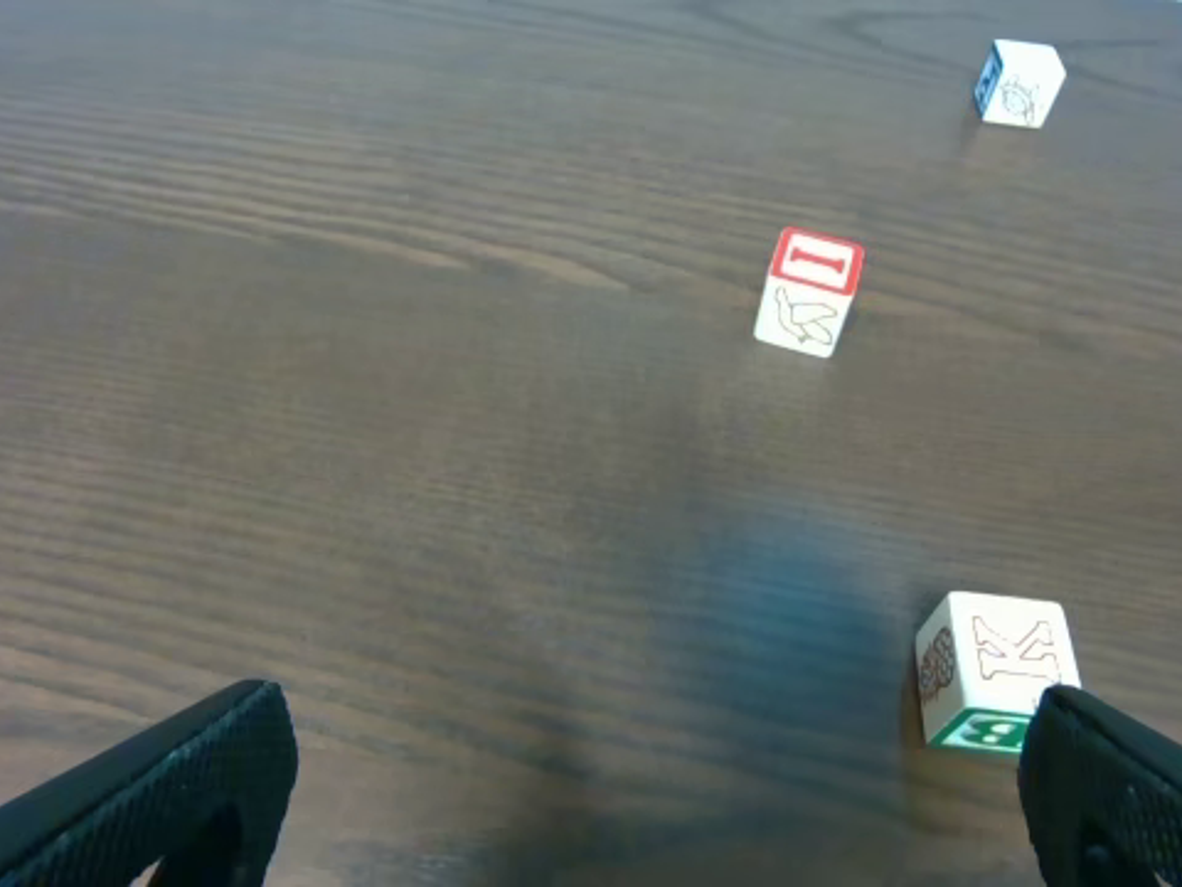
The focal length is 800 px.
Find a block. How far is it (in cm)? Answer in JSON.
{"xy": [993, 644], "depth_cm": 19.6}
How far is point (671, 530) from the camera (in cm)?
24.6
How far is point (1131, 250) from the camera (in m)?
0.349
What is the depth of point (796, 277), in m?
0.275
